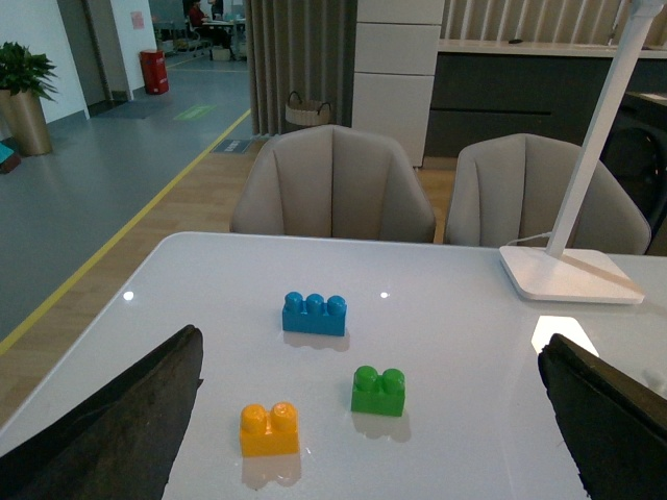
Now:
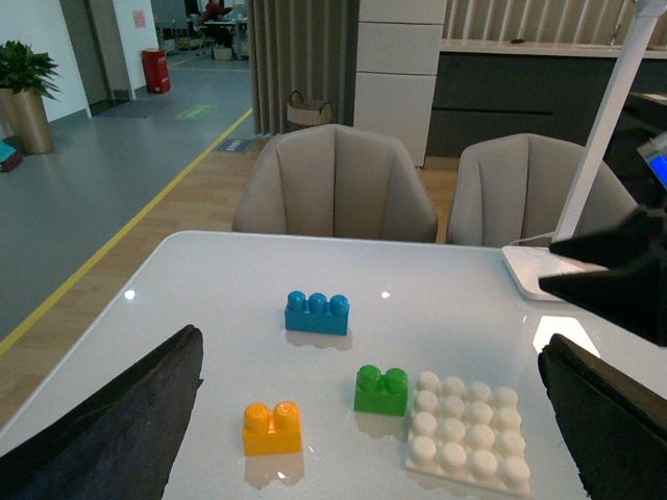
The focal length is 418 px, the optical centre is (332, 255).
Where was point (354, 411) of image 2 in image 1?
[351, 412]
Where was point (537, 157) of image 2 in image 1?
[534, 157]
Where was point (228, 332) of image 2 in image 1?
[226, 333]
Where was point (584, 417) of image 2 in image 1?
on the gripper
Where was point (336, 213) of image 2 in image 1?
[333, 213]
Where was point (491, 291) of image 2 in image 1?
[488, 291]
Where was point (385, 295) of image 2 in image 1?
[383, 295]
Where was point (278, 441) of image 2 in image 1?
[275, 442]
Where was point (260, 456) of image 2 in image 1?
[257, 457]
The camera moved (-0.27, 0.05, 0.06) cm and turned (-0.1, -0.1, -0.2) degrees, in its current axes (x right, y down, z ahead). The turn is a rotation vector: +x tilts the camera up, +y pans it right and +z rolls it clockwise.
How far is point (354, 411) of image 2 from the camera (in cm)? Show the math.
Match in image 1: (351, 412)
Lens distortion: small
Corrected for the turn = (351, 412) rotated by (0.1, 0.1, 0.2) degrees = (351, 411)
Disparity in x = 351 - 354 = -3 px, too small to triangulate
Depth by eye ≈ 51.2 cm
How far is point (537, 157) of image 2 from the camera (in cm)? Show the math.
Match in image 1: (534, 157)
Lens distortion: small
Corrected for the turn = (534, 157) rotated by (0.1, 0.1, 0.2) degrees = (535, 157)
Disparity in x = 535 - 537 = -2 px, too small to triangulate
Depth by eye ≈ 97.3 cm
